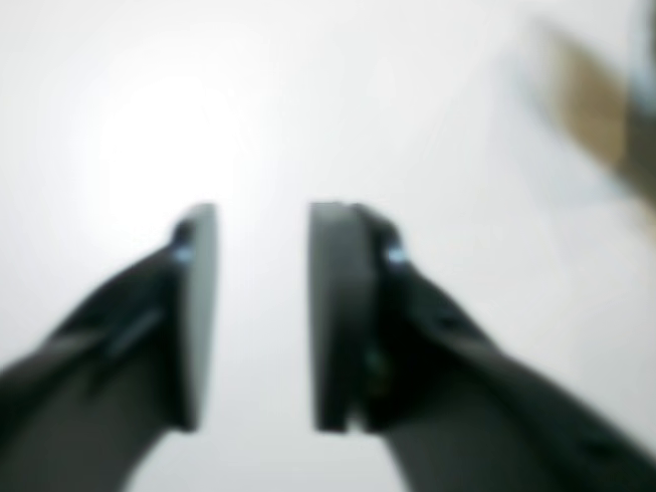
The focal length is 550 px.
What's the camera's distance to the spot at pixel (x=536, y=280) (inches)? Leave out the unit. 12.0
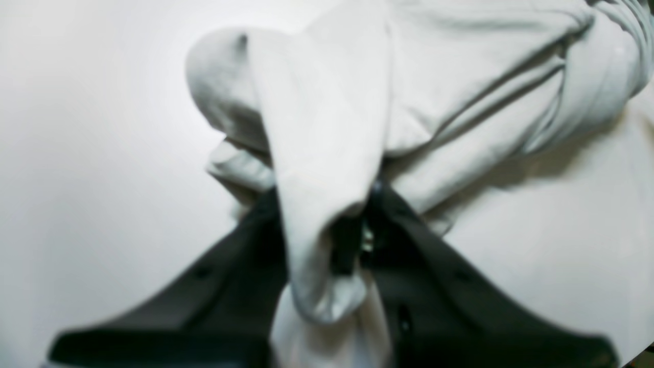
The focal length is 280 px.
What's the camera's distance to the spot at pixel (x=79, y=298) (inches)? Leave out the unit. 5.7
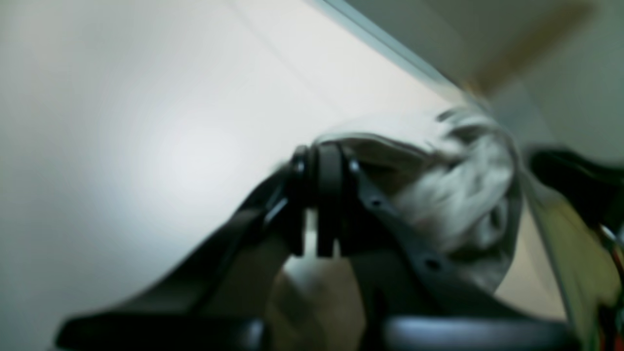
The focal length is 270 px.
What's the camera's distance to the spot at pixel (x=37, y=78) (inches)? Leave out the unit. 9.4
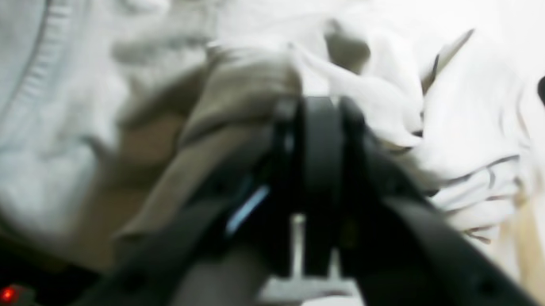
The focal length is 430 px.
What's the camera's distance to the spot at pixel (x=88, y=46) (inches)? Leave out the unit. 7.7
